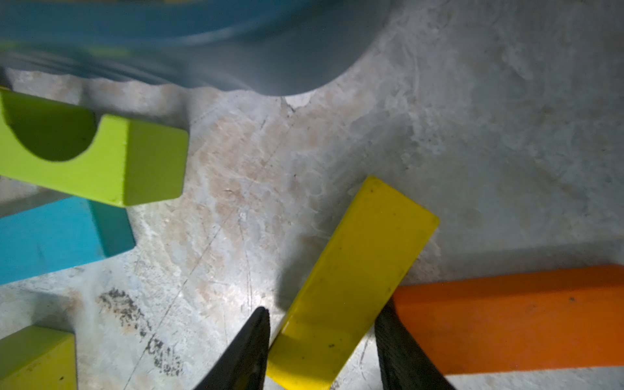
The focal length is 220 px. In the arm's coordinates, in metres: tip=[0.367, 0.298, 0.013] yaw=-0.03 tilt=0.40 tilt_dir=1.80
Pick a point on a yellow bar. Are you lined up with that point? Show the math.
Yellow bar: pixel (357, 269)
Going straight down, the gripper lands at: (316, 318)
Gap right in the picture ~ 0.016 m
Gap up in the picture ~ 0.023 m
Picture right, in the arm's axes = (cos(yaw), sin(yaw)) = (cos(-0.03), sin(-0.03)) = (1.000, -0.030)
Picture up, in the arm's axes = (-sin(yaw), cos(yaw)) = (0.030, 1.000)
Move = gap right * picture right + gap up * picture up = 0.016 * (1.000, -0.030) + 0.023 * (0.030, 1.000) = (0.017, 0.023) m
Target = tip + move = (0.367, 0.298) + (0.017, 0.023) = (0.384, 0.321) m
Distance to move = sqrt(0.017**2 + 0.023**2) = 0.029 m
Lined up (within 0.02 m)? 0.029 >= 0.02, so no
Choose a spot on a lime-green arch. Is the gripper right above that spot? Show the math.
Lime-green arch: pixel (95, 158)
Going straight down, the gripper lands at: (316, 318)
Gap right in the picture ~ -0.077 m
Gap up in the picture ~ 0.063 m
Picture right, in the arm's axes = (cos(yaw), sin(yaw)) = (cos(-0.03), sin(-0.03)) = (1.000, -0.030)
Picture up, in the arm's axes = (-sin(yaw), cos(yaw)) = (0.030, 1.000)
Move = gap right * picture right + gap up * picture up = -0.077 * (1.000, -0.030) + 0.063 * (0.030, 1.000) = (-0.075, 0.065) m
Target = tip + move = (0.367, 0.298) + (-0.075, 0.065) = (0.292, 0.363) m
Distance to move = sqrt((-0.075)**2 + 0.065**2) = 0.099 m
Lined up (within 0.02 m)? 0.099 >= 0.02, so no
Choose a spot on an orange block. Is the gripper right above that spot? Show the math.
Orange block: pixel (506, 320)
Going straight down, the gripper lands at: (316, 318)
Gap right in the picture ~ 0.071 m
Gap up in the picture ~ 0.008 m
Picture right, in the arm's axes = (cos(yaw), sin(yaw)) = (cos(-0.03), sin(-0.03)) = (1.000, -0.030)
Picture up, in the arm's axes = (-sin(yaw), cos(yaw)) = (0.030, 1.000)
Move = gap right * picture right + gap up * picture up = 0.071 * (1.000, -0.030) + 0.008 * (0.030, 1.000) = (0.071, 0.006) m
Target = tip + move = (0.367, 0.298) + (0.071, 0.006) = (0.438, 0.304) m
Distance to move = sqrt(0.071**2 + 0.006**2) = 0.071 m
Lined up (within 0.02 m)? 0.071 >= 0.02, so no
